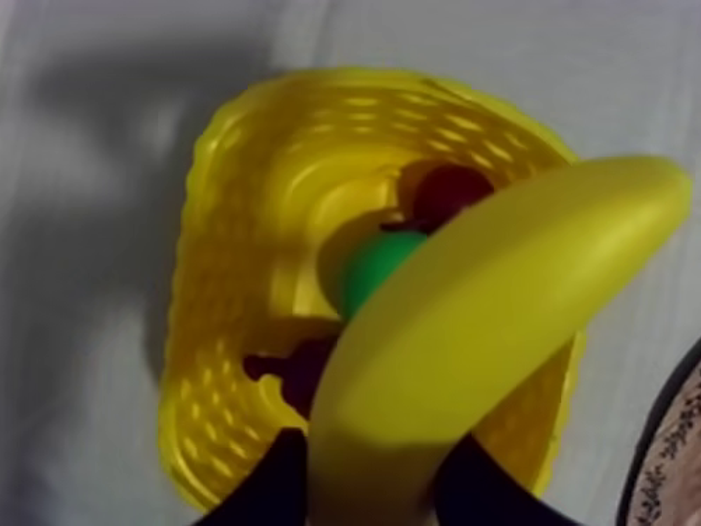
Seen from the camera, the surface at (272, 269) lies at a depth of 12.4 in.
Seen from the camera, the surface at (220, 144) lies at a depth of 8.7 in.
Seen from the camera, the surface at (655, 37) lies at a depth of 12.9 in.
Seen from the camera, the surface at (277, 294) lies at a depth of 12.5 in.
Seen from the camera, the surface at (277, 393) lies at a depth of 12.3 in.
